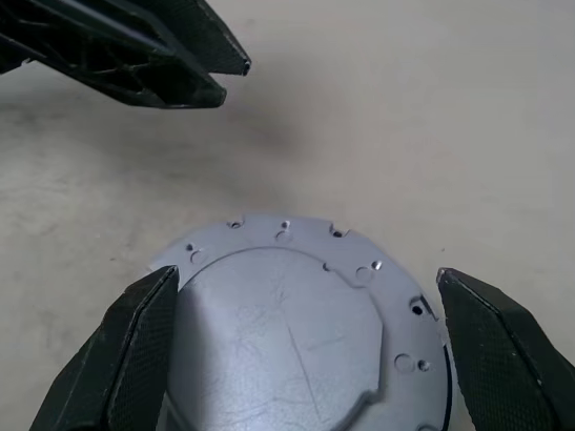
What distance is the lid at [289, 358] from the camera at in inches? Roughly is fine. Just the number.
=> 4
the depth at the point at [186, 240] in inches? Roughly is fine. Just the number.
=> 5
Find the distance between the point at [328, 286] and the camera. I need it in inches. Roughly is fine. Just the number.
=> 4
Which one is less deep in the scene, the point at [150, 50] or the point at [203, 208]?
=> point at [150, 50]
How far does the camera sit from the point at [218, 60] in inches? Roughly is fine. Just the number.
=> 5
